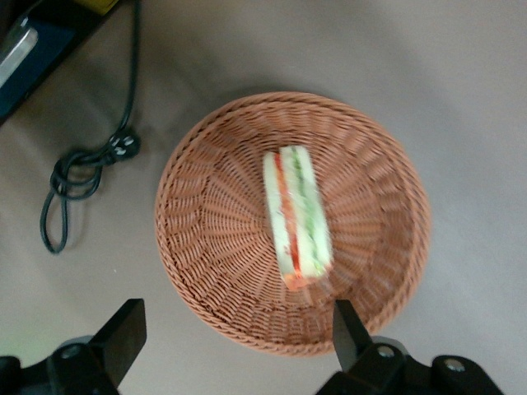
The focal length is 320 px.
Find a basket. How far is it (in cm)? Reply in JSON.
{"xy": [207, 214], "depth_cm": 39.9}
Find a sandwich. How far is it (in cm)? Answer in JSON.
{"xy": [296, 216], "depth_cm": 29.3}
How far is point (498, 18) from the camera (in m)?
0.312
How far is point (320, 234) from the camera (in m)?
0.281
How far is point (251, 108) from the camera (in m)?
0.318
